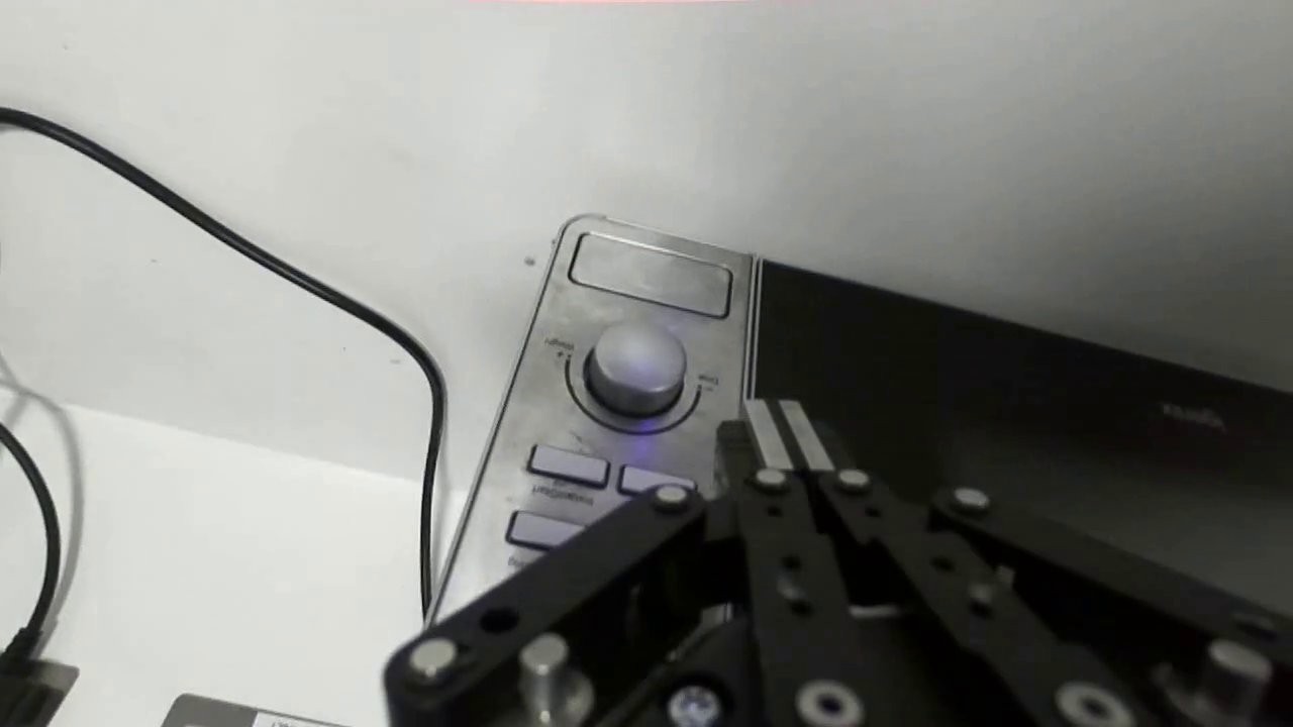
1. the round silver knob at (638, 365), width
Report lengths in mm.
around 32 mm
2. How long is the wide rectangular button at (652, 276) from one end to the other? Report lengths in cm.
around 5.9 cm
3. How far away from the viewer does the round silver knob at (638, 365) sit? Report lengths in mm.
around 217 mm
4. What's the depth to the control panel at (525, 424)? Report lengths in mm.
around 209 mm
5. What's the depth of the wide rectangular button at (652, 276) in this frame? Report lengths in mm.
around 255 mm
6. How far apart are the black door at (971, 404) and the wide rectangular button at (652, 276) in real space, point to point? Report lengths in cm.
around 12.4 cm
